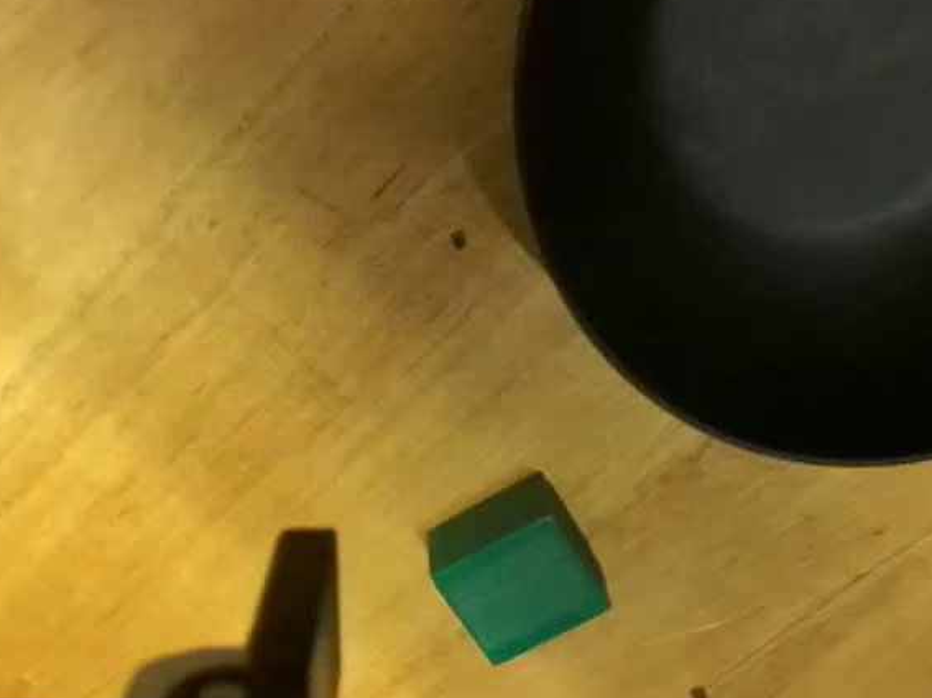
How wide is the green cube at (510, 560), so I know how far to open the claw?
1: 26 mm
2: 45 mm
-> 2
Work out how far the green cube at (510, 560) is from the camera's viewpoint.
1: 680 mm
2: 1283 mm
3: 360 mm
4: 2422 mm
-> 3
